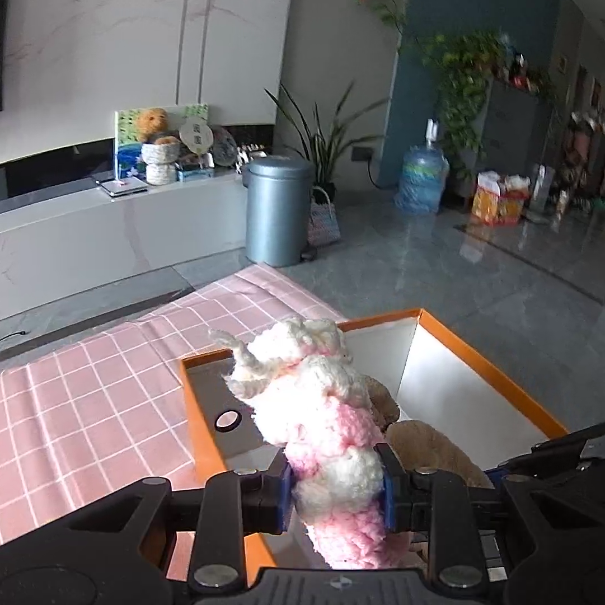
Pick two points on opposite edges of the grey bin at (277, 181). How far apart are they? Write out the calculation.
True size ≈ 23.5 cm
Opposite edges: (247, 208), (309, 214)
Apparent size = √((309 − 247)² + (214 − 208)²) = 62 px
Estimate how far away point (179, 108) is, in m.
1.356
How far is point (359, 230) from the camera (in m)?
2.025
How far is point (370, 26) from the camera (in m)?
1.669
